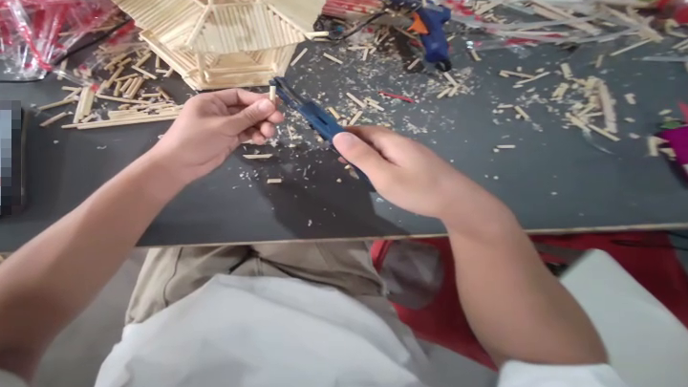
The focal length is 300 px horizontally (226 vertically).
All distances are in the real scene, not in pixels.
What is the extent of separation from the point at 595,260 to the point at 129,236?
24.62 inches

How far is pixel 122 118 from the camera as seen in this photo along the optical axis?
271 mm

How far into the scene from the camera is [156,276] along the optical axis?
1.232 ft

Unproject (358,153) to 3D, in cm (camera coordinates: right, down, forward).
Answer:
(0.9, -4.3, 24.6)

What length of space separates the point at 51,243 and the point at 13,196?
0.275ft

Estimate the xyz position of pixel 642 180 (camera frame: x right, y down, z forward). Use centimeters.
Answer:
(34.7, -3.2, 48.1)

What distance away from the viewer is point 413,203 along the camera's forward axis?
0.242m

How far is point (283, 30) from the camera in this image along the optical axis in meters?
0.240

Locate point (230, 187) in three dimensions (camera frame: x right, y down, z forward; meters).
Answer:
(-0.120, -0.007, 0.303)

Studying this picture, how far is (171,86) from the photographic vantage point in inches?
11.80

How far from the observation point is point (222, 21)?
220 millimetres

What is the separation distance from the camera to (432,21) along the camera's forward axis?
0.380 m

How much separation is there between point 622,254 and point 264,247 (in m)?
0.805

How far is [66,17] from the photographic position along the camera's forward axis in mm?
249

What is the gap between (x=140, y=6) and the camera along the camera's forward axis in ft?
0.650

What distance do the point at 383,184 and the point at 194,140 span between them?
15.3 cm

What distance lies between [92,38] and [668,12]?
88.0 centimetres
